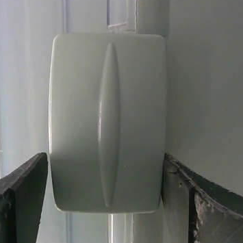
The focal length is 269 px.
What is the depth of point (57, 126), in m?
0.130
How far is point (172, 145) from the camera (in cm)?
16.0
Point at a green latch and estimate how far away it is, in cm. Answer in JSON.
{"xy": [107, 121], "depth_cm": 12.8}
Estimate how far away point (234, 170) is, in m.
0.169
